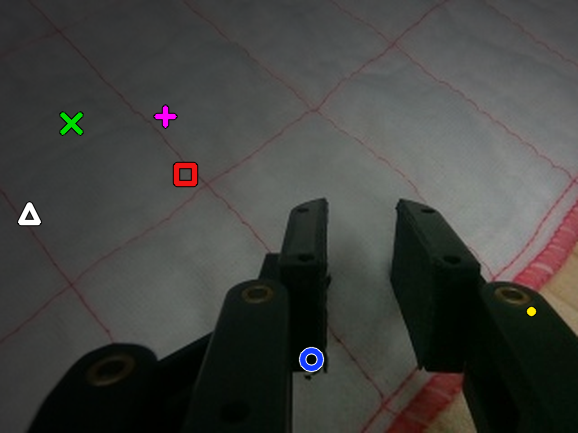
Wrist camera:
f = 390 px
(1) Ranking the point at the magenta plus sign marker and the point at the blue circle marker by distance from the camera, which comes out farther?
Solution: point at the magenta plus sign marker
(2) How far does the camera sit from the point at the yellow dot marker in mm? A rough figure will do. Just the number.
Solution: 60
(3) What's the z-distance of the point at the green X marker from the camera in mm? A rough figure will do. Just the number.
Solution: 138
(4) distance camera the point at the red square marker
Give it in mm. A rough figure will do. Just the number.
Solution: 128
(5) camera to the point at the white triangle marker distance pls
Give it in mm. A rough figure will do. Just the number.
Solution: 124
